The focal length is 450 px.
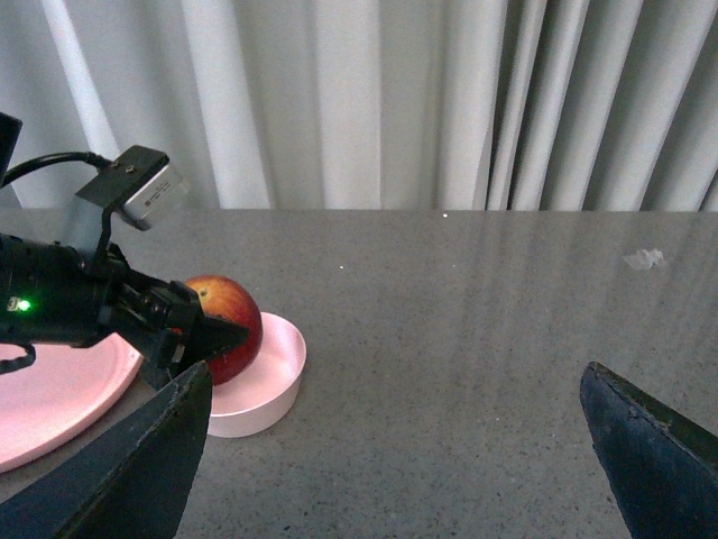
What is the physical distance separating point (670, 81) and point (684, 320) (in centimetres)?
31.9

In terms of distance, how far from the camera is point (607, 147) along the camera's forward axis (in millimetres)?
651

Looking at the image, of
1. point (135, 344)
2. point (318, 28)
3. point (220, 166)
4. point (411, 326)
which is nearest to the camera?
point (135, 344)

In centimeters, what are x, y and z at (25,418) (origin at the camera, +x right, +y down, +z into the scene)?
(-27.6, 11.9, 36.6)

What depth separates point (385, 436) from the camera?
0.357m

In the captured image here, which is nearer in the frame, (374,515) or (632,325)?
(374,515)

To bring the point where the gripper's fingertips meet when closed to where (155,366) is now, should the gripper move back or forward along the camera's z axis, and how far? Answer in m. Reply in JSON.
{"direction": "forward", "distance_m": 0.205}

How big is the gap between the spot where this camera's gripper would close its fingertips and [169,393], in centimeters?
4.7

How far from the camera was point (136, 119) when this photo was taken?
0.647m

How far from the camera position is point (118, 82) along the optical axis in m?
0.612

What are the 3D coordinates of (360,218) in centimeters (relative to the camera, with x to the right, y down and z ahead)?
(0.2, -8.8, 70.1)

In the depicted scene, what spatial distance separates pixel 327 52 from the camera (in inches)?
23.04

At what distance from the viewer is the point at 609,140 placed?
64.4cm

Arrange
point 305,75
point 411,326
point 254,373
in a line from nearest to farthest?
point 254,373 → point 411,326 → point 305,75

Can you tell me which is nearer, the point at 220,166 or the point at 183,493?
the point at 183,493

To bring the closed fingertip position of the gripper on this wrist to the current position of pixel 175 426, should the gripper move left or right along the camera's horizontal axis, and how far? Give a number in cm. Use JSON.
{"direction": "left", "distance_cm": 4.2}

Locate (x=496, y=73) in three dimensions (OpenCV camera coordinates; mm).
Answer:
(175, -257, 567)

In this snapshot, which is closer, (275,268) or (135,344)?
(135,344)

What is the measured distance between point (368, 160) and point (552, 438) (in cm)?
44.8

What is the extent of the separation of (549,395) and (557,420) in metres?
0.027

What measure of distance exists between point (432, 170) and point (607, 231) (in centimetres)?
27.6

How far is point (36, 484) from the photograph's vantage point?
6.5 cm

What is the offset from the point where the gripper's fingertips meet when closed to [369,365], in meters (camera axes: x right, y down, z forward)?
(0.002, 0.063, 0.322)

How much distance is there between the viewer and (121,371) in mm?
404

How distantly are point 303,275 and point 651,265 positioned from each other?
0.450 metres

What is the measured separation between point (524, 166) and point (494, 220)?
90mm

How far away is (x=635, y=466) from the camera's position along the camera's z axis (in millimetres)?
83
